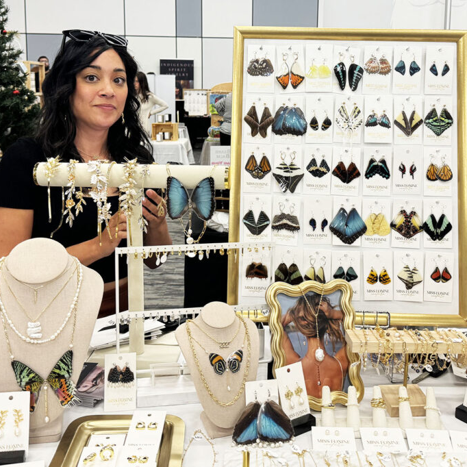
Query: How much distance separates the camera from the surface at (326, 242)? Give it in meters.
Result: 1.43 m
Query: distance from the photo of woman in frame at (316, 339) to the pearl necklace at (11, 322)? Give it in meters.
Result: 0.50 m
Query: In terms of distance from the camera, does the pearl necklace at (11, 322) exceed the jewelry t-bar stand at (136, 209)? Reply YES or NO.
Result: NO
Query: From the camera, how far is the surface at (365, 206)? Give it in meters.
Result: 1.43 m
